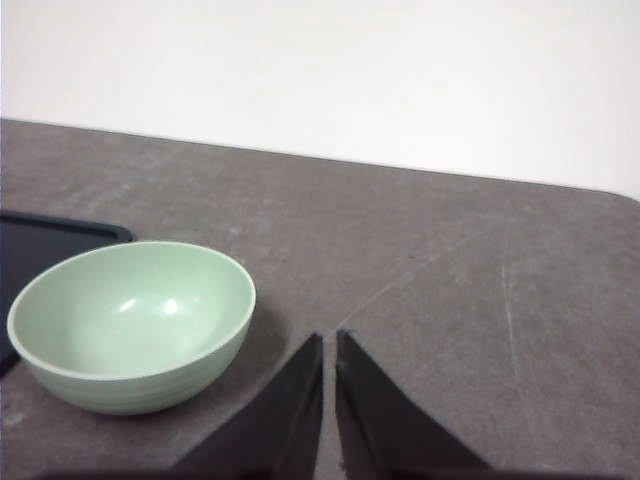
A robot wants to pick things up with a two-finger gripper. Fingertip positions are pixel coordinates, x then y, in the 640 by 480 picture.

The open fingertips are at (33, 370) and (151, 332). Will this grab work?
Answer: No

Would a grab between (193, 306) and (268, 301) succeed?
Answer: Yes

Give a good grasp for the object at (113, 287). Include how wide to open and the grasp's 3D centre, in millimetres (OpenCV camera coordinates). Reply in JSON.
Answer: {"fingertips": [[192, 323], [265, 288]], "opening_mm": 64, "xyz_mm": [-70, 47, 324]}

